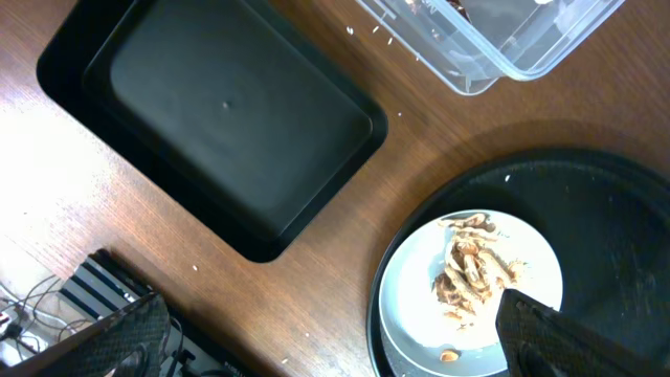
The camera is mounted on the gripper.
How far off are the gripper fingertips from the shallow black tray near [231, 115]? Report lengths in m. 0.28 m.
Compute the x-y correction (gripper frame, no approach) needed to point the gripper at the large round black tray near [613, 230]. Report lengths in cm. 29 cm right; 12 cm down.
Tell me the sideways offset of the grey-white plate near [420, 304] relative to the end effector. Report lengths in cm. 9 cm right.
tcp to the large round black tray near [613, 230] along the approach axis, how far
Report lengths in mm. 224 mm.
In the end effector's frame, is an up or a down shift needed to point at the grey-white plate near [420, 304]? Down.
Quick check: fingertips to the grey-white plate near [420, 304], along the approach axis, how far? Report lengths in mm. 202 mm.
